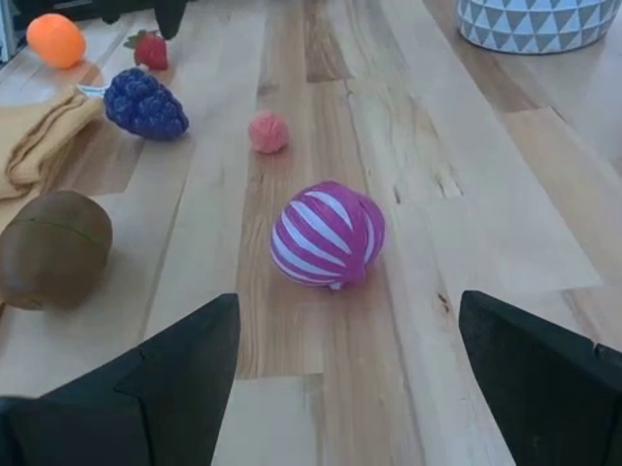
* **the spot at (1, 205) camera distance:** 28.6 centimeters
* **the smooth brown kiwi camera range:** 20.2 centimeters
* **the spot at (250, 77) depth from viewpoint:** 38.9 centimeters
